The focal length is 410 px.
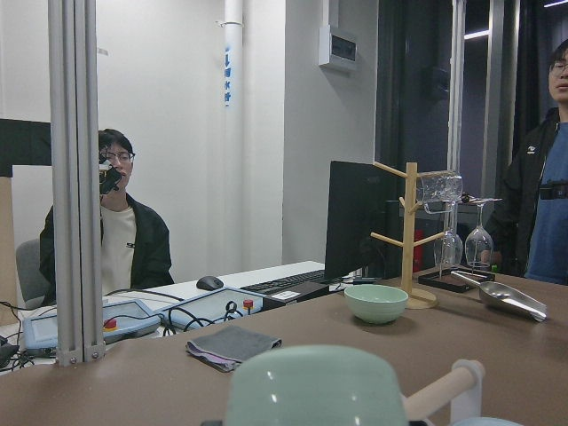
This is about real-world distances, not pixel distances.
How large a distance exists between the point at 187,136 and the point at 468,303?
7.568 ft

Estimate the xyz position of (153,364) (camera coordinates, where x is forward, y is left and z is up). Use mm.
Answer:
(655, 208, -237)

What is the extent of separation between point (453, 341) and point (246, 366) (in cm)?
73.5

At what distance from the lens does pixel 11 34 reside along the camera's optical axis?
7.123ft

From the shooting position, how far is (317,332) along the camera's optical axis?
807 millimetres

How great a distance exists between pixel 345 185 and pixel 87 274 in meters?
0.71

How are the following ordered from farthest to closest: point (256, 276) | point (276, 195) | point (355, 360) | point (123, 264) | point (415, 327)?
1. point (276, 195)
2. point (256, 276)
3. point (123, 264)
4. point (415, 327)
5. point (355, 360)

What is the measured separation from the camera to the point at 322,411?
0.379 ft

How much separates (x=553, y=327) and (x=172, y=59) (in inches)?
103.19

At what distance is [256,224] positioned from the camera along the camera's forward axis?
9.272 ft

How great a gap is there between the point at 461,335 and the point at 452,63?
3.235 feet

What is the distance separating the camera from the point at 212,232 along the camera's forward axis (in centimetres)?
303.0

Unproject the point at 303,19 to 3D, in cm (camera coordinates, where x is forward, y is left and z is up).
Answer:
(263.9, -12.5, 125.0)

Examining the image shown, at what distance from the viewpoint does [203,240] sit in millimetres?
3038

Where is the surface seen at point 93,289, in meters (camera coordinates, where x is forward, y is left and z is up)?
(0.658, 0.304, -0.119)

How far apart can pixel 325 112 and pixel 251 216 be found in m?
0.88

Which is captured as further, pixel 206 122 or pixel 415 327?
pixel 206 122

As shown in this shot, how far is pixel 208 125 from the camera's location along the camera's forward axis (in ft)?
9.74

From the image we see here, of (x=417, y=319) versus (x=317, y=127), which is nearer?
(x=417, y=319)

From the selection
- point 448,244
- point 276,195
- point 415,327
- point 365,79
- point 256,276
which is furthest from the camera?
point 365,79

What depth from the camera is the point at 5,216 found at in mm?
1090

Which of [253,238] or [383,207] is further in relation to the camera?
[253,238]

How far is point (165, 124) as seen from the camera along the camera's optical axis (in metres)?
2.75
